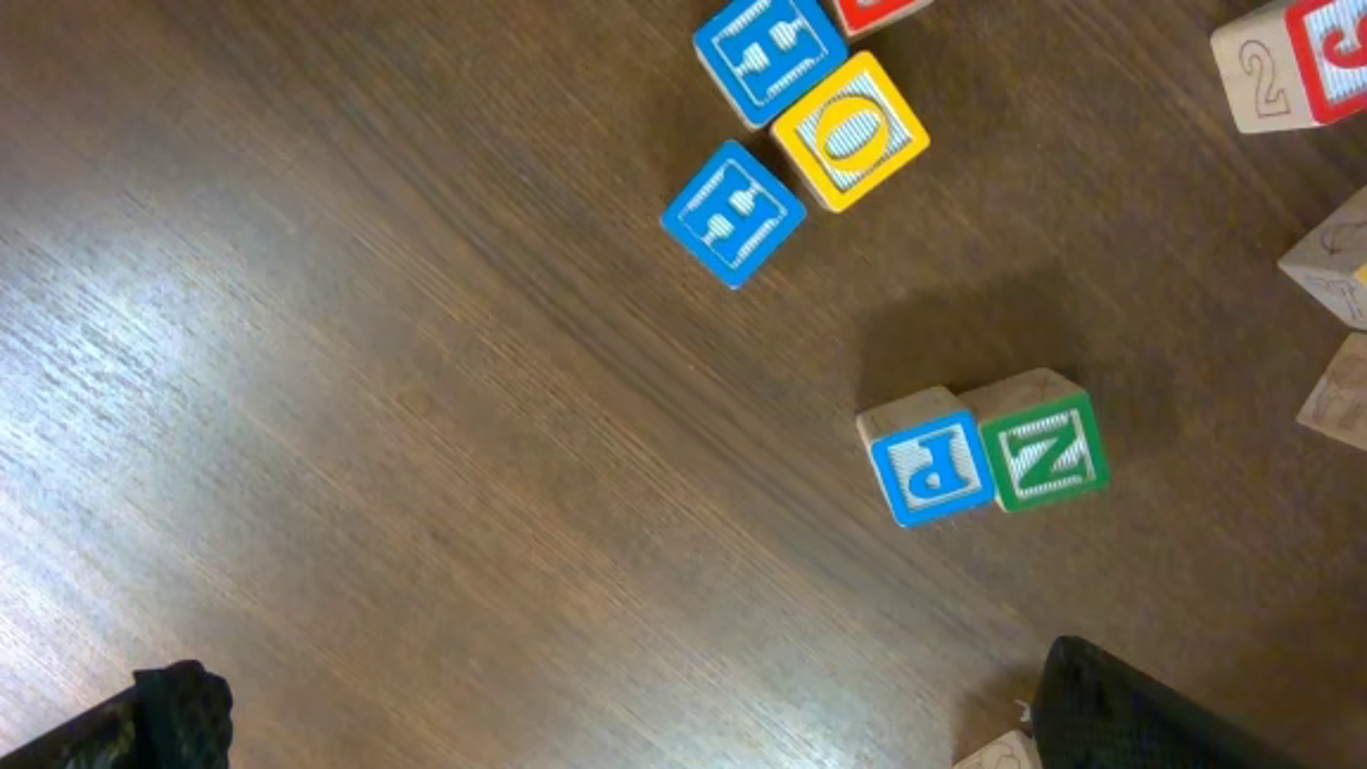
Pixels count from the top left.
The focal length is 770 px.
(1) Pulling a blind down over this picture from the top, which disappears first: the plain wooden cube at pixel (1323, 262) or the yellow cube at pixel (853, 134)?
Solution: The yellow cube.
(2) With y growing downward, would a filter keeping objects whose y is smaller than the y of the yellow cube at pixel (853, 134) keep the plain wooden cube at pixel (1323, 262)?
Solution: No.
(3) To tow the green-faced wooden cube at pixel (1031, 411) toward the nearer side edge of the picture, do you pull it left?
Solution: No.
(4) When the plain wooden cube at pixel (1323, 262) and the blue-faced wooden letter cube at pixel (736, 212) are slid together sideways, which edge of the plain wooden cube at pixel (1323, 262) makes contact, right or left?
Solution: Left.
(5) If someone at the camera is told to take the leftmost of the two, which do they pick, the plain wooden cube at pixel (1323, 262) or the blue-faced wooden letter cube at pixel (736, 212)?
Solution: The blue-faced wooden letter cube.
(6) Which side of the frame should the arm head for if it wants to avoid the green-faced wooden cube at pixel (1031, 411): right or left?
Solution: Left.
